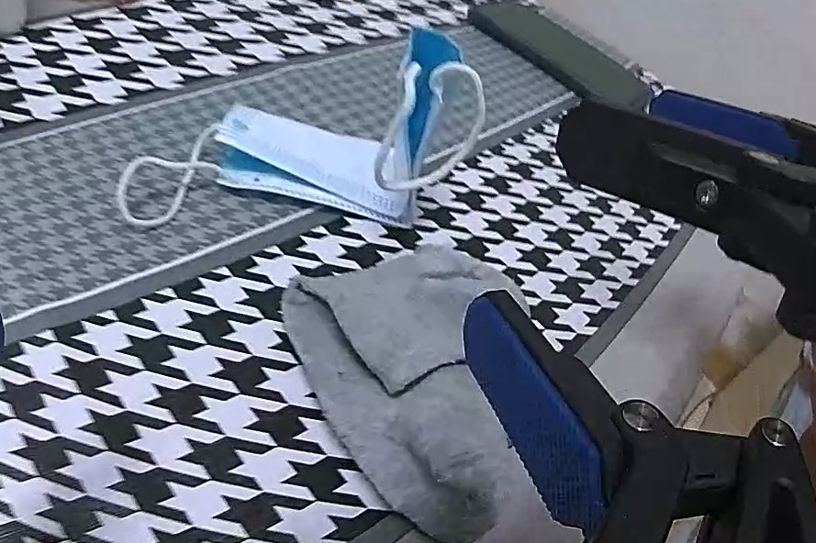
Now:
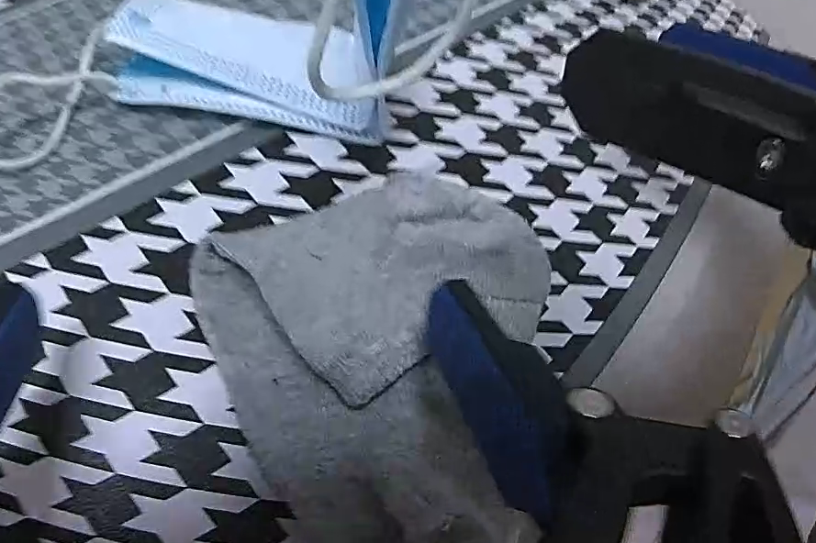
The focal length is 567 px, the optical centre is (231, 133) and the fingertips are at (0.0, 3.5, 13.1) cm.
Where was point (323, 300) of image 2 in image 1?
[374, 322]
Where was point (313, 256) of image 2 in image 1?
[367, 294]
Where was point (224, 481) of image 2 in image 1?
[303, 442]
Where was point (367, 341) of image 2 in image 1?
[403, 349]
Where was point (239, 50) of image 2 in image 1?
[312, 155]
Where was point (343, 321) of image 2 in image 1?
[387, 335]
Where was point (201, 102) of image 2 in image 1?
[284, 190]
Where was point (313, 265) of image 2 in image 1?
[367, 300]
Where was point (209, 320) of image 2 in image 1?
[295, 335]
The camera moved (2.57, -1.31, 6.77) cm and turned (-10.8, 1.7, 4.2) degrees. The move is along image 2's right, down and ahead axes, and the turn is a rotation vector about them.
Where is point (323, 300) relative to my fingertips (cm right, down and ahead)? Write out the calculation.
Match in image 1: (374, 322)
Lens distortion: too large to triangulate
Estimated depth ≈ 12.9 cm
Right of the camera ≈ 2.2 cm
Down from the camera ≈ 4.0 cm
Offset = (right, down, depth) − fingertips = (2.2, 4.0, 12.9) − (0.0, 3.5, 13.1) = (2.2, 0.5, -0.2) cm
If I closed now, would that point be between the fingertips? maybe
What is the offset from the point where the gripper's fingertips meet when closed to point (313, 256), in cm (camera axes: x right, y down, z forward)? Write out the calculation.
Match in image 1: (367, 294)
Lens distortion: too large to triangulate
Estimated depth ≈ 13.9 cm
Right of the camera = (x − centre x) × depth ÷ focal length = (313 − 231) × 13.9 ÷ 567 = 2.0 cm
Down from the camera = (y − centre y) × depth ÷ focal length = (256 − 133) × 13.9 ÷ 567 = 3.0 cm
Offset = (right, down, depth) − fingertips = (2.0, 3.0, 13.9) − (0.0, 3.5, 13.1) = (2.0, -0.5, 0.8) cm
If I closed now, would that point be between the fingertips? maybe
